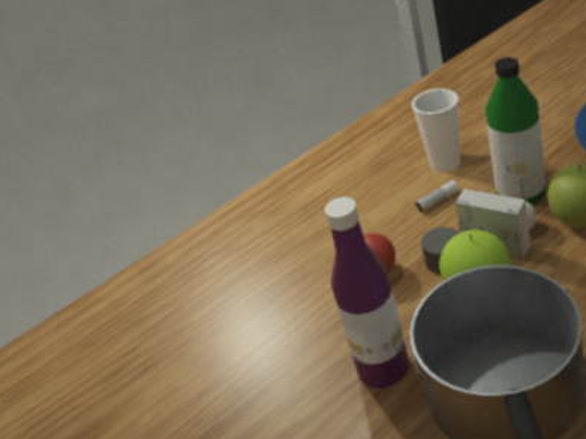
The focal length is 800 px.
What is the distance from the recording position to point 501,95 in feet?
3.188

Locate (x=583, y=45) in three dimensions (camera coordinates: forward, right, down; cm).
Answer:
(134.6, 51.4, -30.6)

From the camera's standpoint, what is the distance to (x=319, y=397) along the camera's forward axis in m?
0.906

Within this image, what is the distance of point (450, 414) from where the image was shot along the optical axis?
0.783 meters

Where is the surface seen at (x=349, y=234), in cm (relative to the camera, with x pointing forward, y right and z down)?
(78.0, 5.6, 1.4)

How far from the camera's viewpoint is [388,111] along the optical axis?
133.2 cm

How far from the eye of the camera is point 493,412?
0.746m

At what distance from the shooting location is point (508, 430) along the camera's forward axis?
76.0 centimetres

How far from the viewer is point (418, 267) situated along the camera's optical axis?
102.2 centimetres

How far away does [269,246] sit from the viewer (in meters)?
1.134

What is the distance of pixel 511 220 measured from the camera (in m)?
0.949
